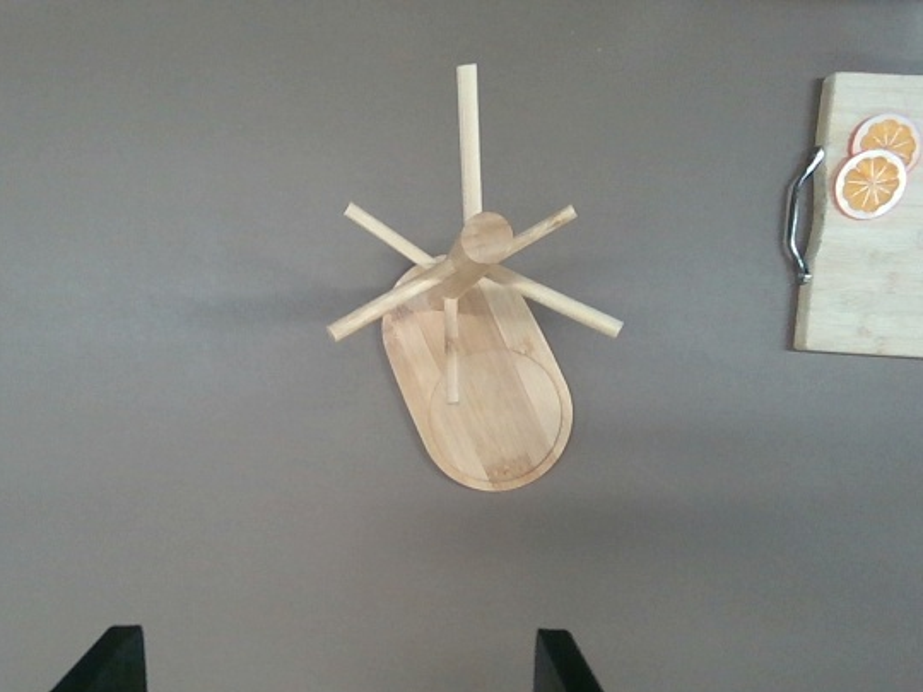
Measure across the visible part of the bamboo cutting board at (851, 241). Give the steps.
Actual size ≈ 24.1 cm
Endpoints: (851, 72), (851, 354)
Size in pixels = 354 − 72 = 282 px
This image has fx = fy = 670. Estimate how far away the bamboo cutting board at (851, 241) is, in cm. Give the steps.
Distance = focal length × actual size / size in pixels = 670 × 24.1 / 282 = 57.3 cm
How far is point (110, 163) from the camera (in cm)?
58.6
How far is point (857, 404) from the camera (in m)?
0.604
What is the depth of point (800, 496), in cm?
61.1
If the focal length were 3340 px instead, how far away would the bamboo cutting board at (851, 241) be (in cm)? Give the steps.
Distance = focal length × actual size / size in pixels = 3340 × 24.1 / 282 = 285.4 cm
